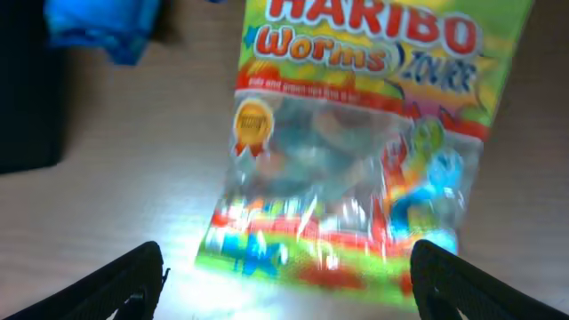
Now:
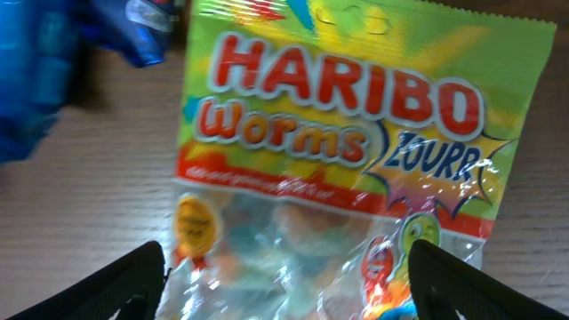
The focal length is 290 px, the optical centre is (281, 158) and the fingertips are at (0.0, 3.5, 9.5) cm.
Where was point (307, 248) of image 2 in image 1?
[339, 142]
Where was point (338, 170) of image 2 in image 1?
[364, 78]
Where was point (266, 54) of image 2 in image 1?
out of view
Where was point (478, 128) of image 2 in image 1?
[475, 49]
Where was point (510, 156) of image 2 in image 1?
[501, 73]
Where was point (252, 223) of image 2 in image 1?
[297, 122]
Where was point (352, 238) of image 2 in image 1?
[374, 135]
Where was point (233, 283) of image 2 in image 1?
[280, 170]
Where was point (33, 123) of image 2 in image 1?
[137, 43]
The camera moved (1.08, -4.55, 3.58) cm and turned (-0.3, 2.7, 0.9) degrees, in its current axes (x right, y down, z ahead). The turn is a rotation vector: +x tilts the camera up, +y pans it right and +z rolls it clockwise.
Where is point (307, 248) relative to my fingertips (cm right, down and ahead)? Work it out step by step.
In image 1: (339, 142)
Lens distortion: small
With the camera's turn undone = (339, 142) rotated by (0.3, -2.7, -0.9) degrees = (325, 140)
Parallax in y = 140 − 248 = -108 px
Pixels from centre = 140 − 158 = -18 px
Depth = (focal length × move down − pixels from centre × move ahead) ÷ parallax = (290 × (-4.55) − (-18) × 3.58) ÷ (-108) = (-1319.5 − (-64.44)) ÷ (-108) = -1255.06 ÷ (-108) = 11.6 cm
Right of the camera = (x − centre x) × depth ÷ focal length = (307 − 281) × 11.6 ÷ 290 = 1.0 cm
Down from the camera = (y − centre y) × depth ÷ focal length = (248 − 158) × 11.6 ÷ 290 = 3.6 cm
From the fingertips = (right, down, depth) − fingertips = (1.0, 3.6, 11.6) − (0.0, 3.5, 9.5) = (1.0, 0.1, 2.1) cm
If I closed now, would that point be between the fingertips? no
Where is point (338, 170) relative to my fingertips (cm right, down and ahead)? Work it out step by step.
In image 1: (364, 78)
Lens distortion: small
With the camera's turn undone = (364, 78) rotated by (0.3, -2.7, -0.9) degrees = (348, 76)
Parallax in y = 76 − 170 = -94 px
Pixels from centre = 76 − 158 = -82 px
Depth = (focal length × move down − pixels from centre × move ahead) ÷ parallax = (290 × (-4.55) − (-82) × 3.58) ÷ (-94) = (-1319.5 − (-293.56)) ÷ (-94) = -1025.94 ÷ (-94) = 10.9 cm
Right of the camera = (x − centre x) × depth ÷ focal length = (338 − 281) × 10.9 ÷ 290 = 2.1 cm
Down from the camera = (y − centre y) × depth ÷ focal length = (170 − 158) × 10.9 ÷ 290 = 0.5 cm
From the fingertips = (right, down, depth) − fingertips = (2.1, 0.5, 10.9) − (0.0, 3.5, 9.5) = (2.1, -3.0, 1.4) cm
If I closed now, would that point be between the fingertips? no
